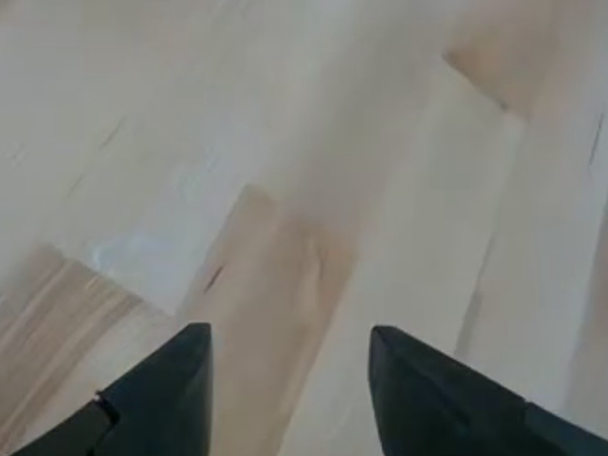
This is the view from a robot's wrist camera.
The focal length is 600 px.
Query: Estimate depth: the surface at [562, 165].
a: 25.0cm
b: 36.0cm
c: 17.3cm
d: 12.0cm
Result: a
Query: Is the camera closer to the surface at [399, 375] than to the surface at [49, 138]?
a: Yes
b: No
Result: a
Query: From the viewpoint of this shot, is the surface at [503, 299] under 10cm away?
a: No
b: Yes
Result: a
